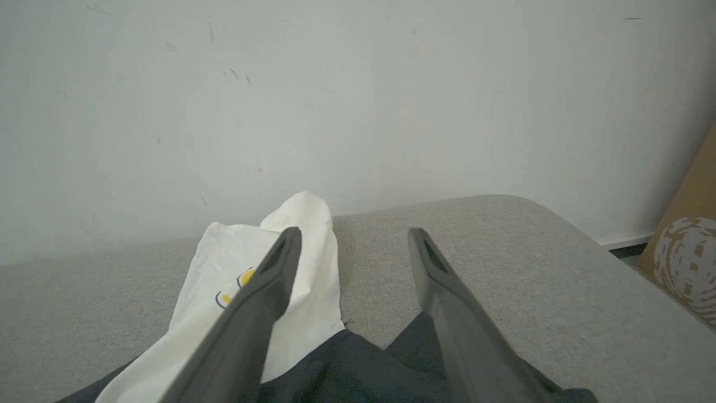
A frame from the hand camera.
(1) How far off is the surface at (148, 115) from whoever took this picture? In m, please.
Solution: 0.447 m.
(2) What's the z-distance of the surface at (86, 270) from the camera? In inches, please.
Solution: 14.3 in.
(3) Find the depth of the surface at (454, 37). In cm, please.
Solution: 42.8 cm.
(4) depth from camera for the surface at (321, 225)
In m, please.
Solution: 0.333 m.
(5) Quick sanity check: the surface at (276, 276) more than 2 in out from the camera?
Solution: Yep.
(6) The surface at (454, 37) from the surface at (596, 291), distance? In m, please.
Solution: 0.405 m.
